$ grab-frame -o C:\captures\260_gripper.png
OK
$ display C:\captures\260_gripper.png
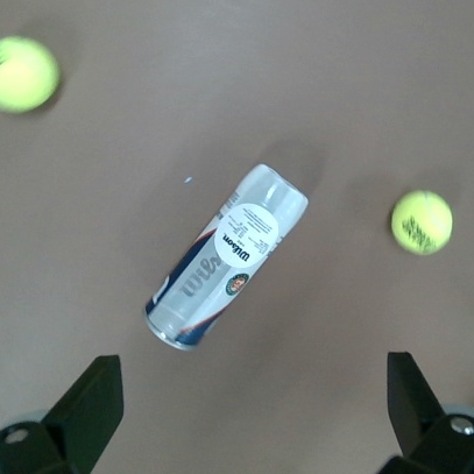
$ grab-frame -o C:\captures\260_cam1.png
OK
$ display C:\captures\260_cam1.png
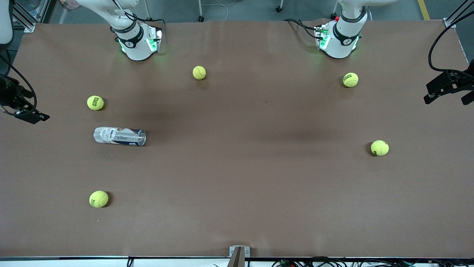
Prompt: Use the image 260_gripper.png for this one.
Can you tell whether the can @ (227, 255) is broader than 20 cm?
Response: no

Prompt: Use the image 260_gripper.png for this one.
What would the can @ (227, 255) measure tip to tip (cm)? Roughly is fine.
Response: roughly 21 cm

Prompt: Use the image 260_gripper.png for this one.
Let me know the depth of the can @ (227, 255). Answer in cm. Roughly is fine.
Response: roughly 47 cm

